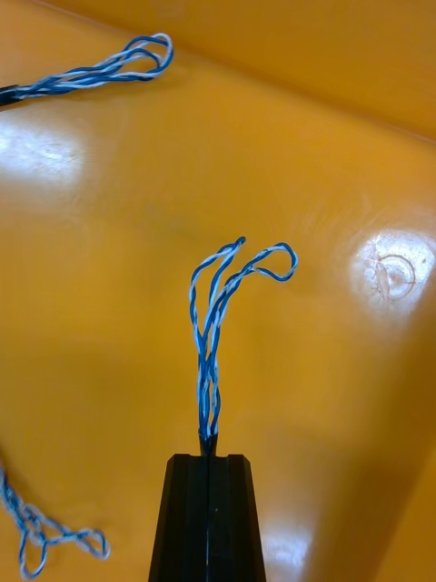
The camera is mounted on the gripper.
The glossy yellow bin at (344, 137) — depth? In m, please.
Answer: The glossy yellow bin at (344, 137) sits about 0.138 m away.
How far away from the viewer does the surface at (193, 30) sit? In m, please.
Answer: That's 0.130 m.
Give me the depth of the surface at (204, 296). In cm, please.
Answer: It's 14.6 cm away.
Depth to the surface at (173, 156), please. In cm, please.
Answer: The surface at (173, 156) sits about 13.9 cm away.
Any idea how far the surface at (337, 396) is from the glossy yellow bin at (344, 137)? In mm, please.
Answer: Just about 104 mm.
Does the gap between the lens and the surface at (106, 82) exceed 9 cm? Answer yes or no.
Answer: yes
